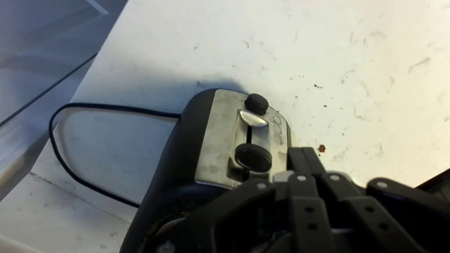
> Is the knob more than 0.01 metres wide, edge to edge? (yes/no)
Yes
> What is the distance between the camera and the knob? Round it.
0.34 metres
